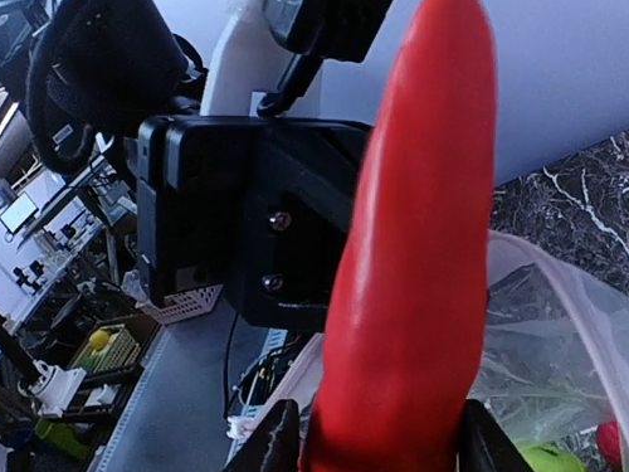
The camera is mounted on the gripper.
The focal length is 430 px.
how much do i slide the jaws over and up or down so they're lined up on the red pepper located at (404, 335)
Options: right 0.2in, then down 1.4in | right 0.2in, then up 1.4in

right 0.2in, then up 1.4in

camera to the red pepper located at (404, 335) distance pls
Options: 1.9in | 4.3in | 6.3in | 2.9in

2.9in

